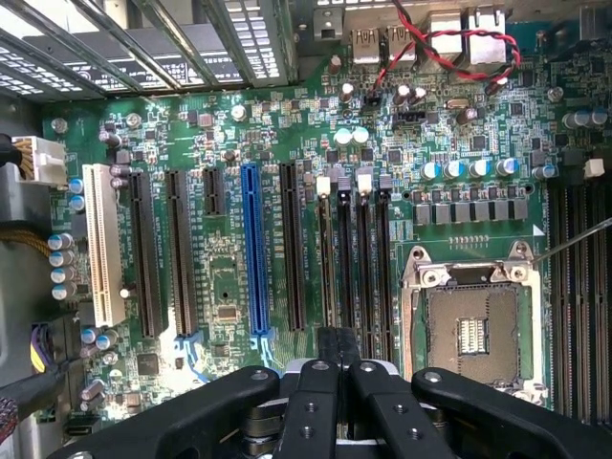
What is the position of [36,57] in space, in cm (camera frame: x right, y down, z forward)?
(-11.4, -7.4, 15.7)

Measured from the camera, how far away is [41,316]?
0.678 ft

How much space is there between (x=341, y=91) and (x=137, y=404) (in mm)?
208

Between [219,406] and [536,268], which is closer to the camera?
[219,406]

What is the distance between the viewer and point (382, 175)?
0.623ft

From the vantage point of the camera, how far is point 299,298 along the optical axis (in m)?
0.205

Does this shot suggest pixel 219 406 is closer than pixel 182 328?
Yes

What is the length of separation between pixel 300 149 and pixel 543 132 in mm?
132

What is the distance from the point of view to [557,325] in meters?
0.206

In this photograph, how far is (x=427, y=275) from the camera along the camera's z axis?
200 mm

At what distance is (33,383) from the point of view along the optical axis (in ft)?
0.503

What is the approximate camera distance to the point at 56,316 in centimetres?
20.0

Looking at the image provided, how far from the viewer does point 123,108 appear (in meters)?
0.207

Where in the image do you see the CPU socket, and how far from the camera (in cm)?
(474, 325), 20.6 cm

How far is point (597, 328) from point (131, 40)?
0.880 ft

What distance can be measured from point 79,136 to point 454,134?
0.207m

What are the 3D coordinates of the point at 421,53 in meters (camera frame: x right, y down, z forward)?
(0.058, -0.091, 0.187)
